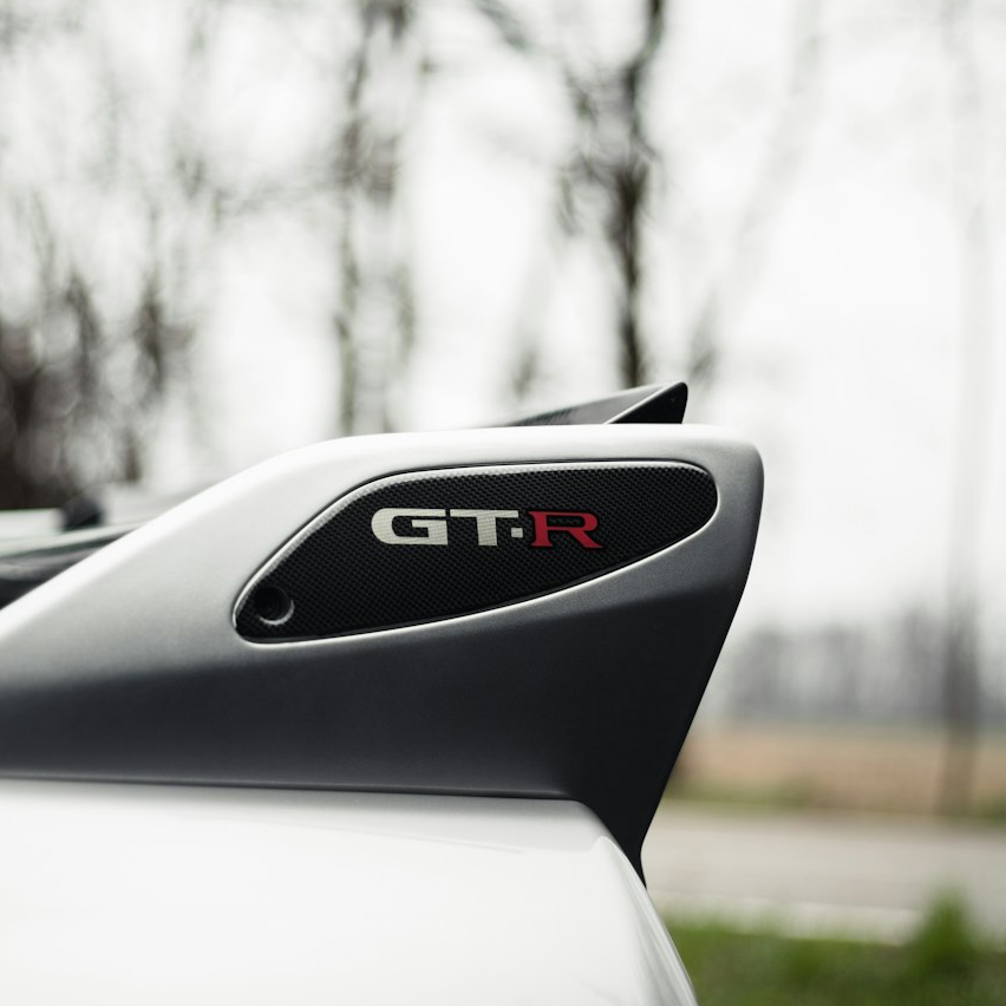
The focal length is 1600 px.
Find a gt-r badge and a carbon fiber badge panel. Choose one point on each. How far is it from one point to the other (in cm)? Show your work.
Gt-r badge: at (482, 526), depth ≈ 59.2 cm
Carbon fiber badge panel: at (470, 544), depth ≈ 59.0 cm
Difference across the image ≈ 0.8 cm
Depth difference = 59.2 − 59.0 = 0.2 cm
Total distance = √(difference across the image² + depth difference²) = √(0.8² + 0.2²) = 0.8 cm
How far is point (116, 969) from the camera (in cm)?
51.7
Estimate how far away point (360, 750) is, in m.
0.57
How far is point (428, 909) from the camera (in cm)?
53.6
